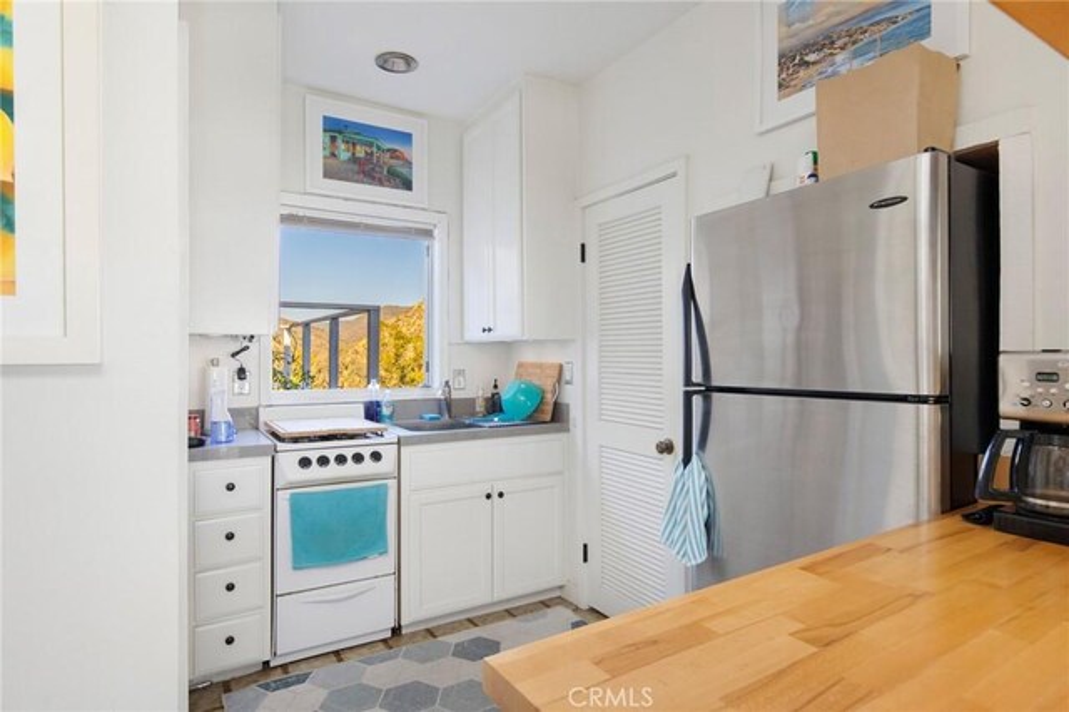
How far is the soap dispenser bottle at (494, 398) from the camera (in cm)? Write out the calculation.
Opposite edges: (493, 378), (493, 414)
Real size ≈ 21.4 cm
Size in pixels = 414 - 378 = 36 px
Focal length ≈ 590 px
Distance = focal length * real size / size in pixels = 590 * 21.4 / 36 = 350.7 cm
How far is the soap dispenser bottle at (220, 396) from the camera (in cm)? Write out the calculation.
Opposite edges: (213, 359), (223, 444)
Real size ≈ 38.0 cm
Size in pixels = sqrt((223 - 213)^2 + (444 - 359)^2) = 86 px
Distance = focal length * real size / size in pixels = 590 * 38.0 / 86 = 260.7 cm
